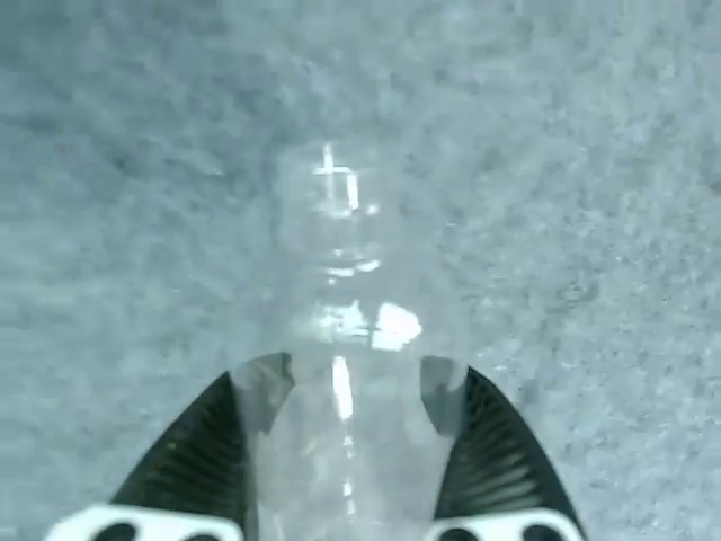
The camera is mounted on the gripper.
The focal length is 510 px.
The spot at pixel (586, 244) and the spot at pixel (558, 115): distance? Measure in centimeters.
Roughly 4.4 cm
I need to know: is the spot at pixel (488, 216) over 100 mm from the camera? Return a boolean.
True
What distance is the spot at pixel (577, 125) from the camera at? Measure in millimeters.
Roughly 164 mm
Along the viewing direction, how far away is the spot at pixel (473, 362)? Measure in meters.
Roughly 0.179 m
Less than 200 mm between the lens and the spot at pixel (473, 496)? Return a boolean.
True
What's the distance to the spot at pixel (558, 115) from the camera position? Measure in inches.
Roughly 6.4 in
